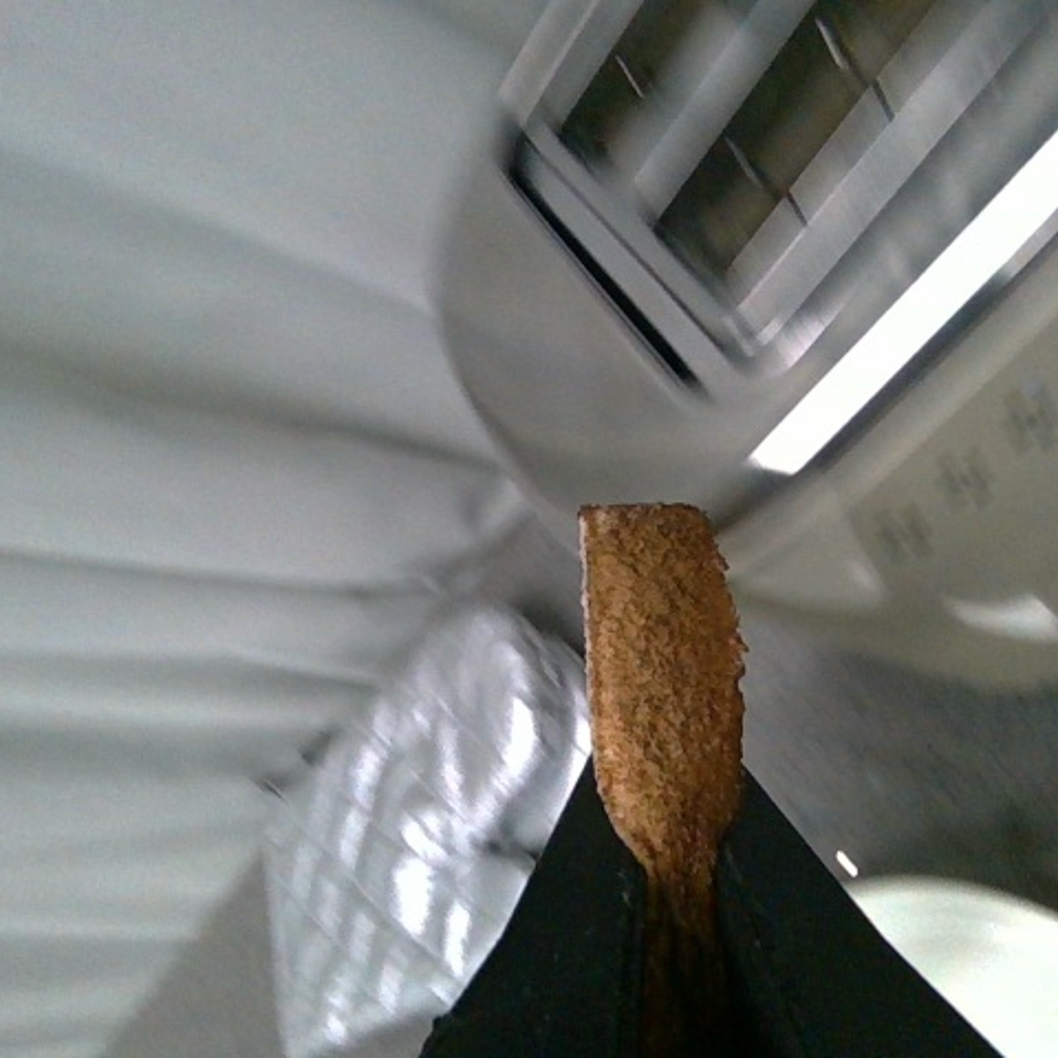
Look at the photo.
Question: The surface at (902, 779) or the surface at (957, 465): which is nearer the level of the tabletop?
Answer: The surface at (902, 779) is lower.

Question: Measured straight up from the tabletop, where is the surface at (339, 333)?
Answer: It's 12.4cm up.

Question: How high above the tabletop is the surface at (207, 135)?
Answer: Its height is 21.4cm.

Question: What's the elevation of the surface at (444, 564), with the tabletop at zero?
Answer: Its height is 2.5cm.

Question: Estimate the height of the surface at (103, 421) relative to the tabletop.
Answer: It's 20.3cm up.

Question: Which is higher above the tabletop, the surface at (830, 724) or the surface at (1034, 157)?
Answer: It's the surface at (1034, 157).

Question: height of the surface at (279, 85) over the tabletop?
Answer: Its height is 20.1cm.

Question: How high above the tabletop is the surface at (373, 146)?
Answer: Its height is 16.4cm.

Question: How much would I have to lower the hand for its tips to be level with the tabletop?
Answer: The drop is 21.0cm.

